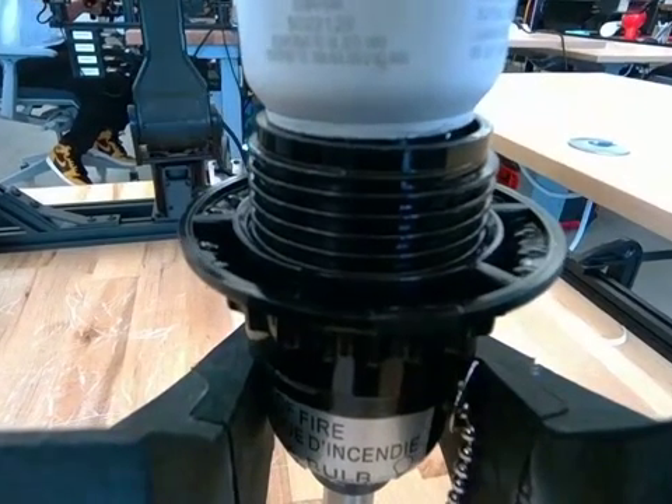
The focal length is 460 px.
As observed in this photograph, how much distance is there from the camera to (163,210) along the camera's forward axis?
0.440 metres

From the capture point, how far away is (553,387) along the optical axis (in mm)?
68

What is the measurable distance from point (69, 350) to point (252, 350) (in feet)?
0.968

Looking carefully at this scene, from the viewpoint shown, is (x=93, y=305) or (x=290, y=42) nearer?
(x=290, y=42)

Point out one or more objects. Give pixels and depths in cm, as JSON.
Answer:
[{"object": "black threaded socket", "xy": [363, 286], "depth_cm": 6.4}, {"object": "bulb", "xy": [368, 52], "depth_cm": 5.6}]

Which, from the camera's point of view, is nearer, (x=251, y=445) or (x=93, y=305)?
(x=251, y=445)

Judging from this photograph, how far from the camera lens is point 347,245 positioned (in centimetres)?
6.4

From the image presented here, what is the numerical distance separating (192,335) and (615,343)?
330mm

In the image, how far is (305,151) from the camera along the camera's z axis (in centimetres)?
6.2

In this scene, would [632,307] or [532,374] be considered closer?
[532,374]

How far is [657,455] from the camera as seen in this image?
0.042 meters

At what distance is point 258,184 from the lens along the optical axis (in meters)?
0.069

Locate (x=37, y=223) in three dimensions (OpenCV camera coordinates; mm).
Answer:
(-271, -26, 392)

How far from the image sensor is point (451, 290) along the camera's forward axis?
0.067 meters

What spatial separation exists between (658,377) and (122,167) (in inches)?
50.23

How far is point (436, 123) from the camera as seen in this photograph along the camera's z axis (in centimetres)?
6.2

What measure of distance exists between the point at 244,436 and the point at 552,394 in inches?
1.76

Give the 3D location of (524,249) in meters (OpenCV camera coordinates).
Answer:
(0.031, 0.000, 0.077)
